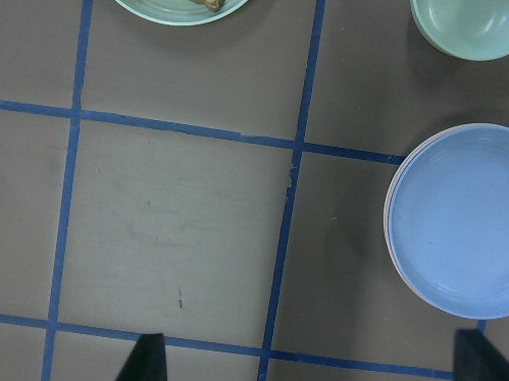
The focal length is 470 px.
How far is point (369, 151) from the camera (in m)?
0.523
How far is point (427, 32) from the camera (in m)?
0.466
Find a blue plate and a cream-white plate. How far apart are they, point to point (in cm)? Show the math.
Blue plate: at (484, 212), depth: about 52.8 cm
Cream-white plate: at (161, 7), depth: about 49.4 cm
Offset in the image plane: about 41.3 cm
Depth offset = 52.8 - 49.4 = 3.4 cm
Straight-line distance = sqrt(offset in the image plane^2 + depth offset^2) = sqrt(41.3^2 + 3.4^2) = 41.4 cm
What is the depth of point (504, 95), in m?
0.522
